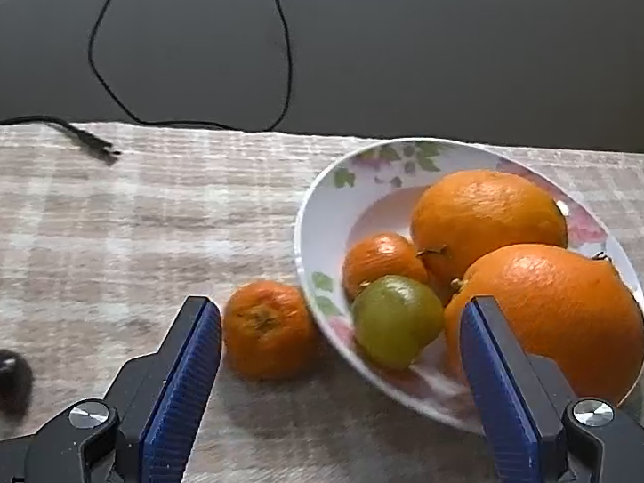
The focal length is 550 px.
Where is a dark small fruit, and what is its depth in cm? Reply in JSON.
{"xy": [7, 379], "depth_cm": 16.3}
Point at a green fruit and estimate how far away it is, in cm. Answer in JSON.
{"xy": [397, 319], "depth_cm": 18.8}
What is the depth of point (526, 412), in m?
0.078
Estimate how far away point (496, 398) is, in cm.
8.7
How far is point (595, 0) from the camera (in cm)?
65.4
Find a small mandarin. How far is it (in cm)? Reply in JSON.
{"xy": [383, 261], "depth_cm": 21.8}
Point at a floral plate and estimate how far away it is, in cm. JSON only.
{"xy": [330, 190], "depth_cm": 26.3}
